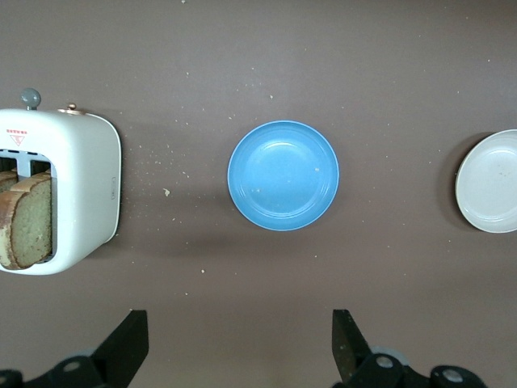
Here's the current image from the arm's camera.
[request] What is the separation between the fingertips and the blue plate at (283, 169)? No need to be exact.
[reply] That's about 43 centimeters.
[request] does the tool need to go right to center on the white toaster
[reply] no
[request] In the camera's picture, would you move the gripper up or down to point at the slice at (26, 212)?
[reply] Direction: up.
